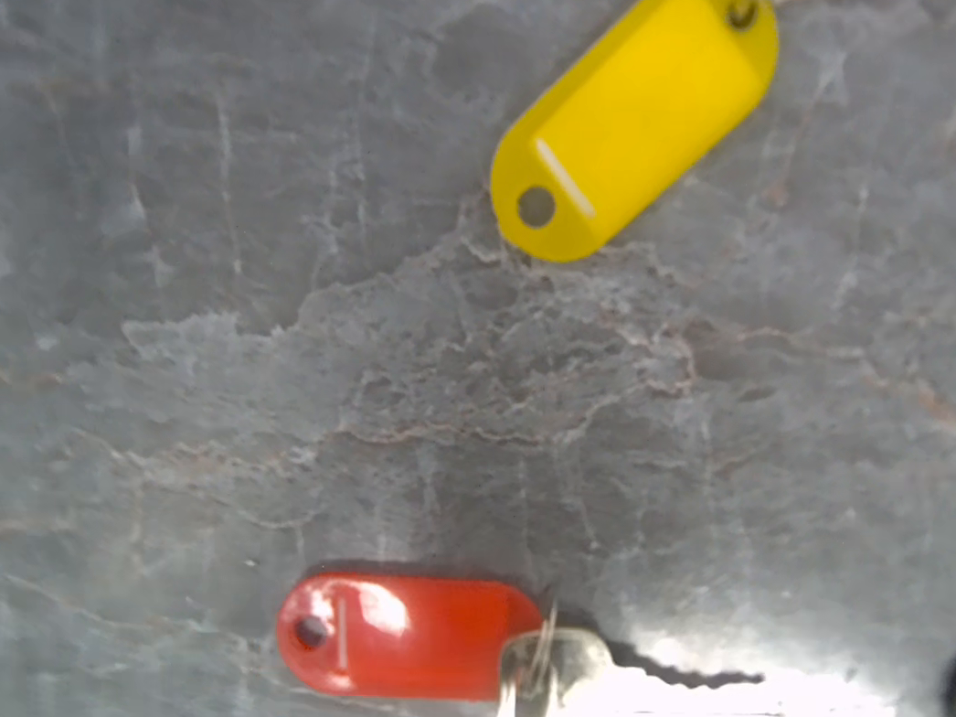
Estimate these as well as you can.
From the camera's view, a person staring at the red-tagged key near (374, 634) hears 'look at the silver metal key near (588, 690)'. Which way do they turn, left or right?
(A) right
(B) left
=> (A)
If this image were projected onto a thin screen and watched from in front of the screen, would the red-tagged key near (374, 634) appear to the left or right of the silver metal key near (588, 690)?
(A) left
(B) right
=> (A)
